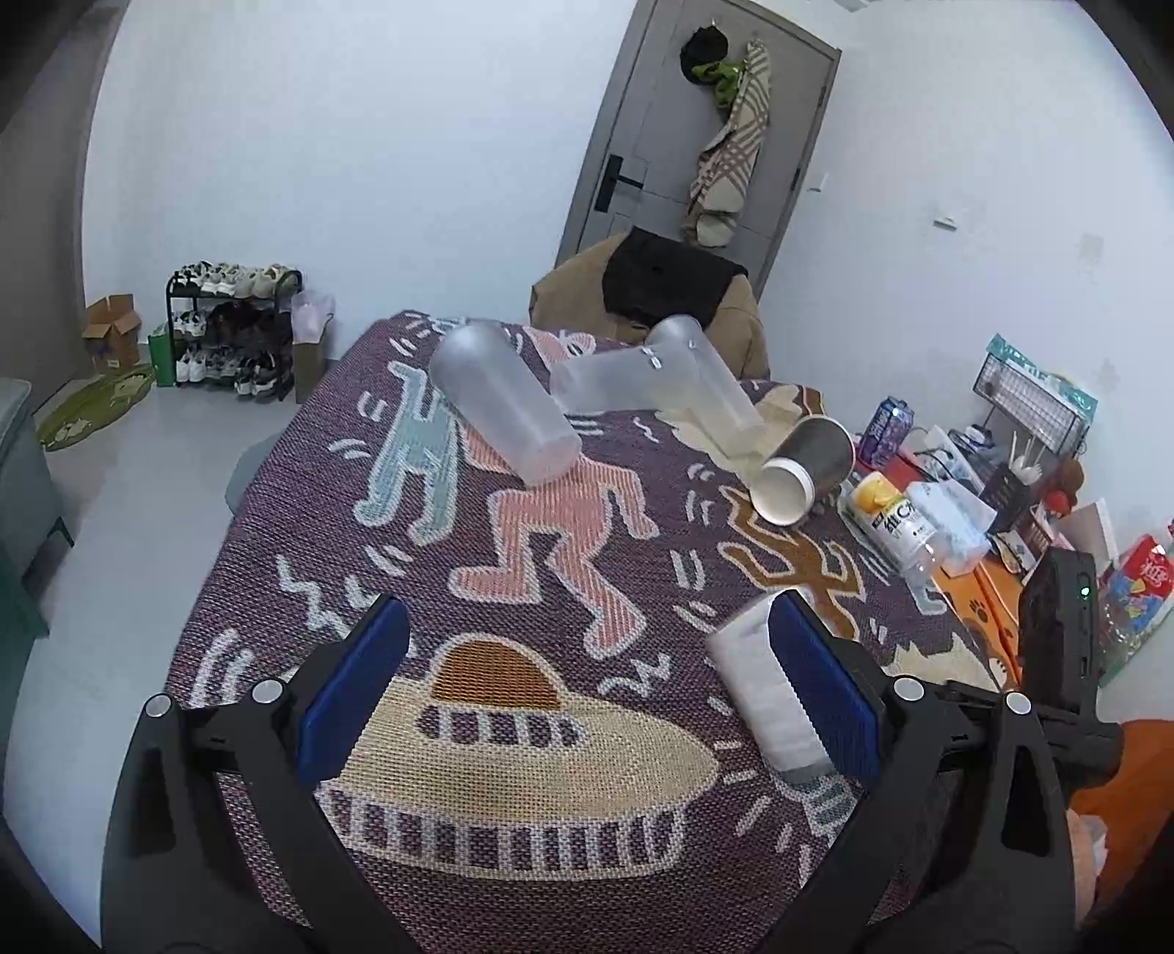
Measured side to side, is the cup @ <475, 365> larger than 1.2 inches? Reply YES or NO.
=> YES
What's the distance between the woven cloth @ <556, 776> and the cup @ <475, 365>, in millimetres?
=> Just about 315 millimetres.
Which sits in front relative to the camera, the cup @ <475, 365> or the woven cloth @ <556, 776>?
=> The woven cloth sits closer.
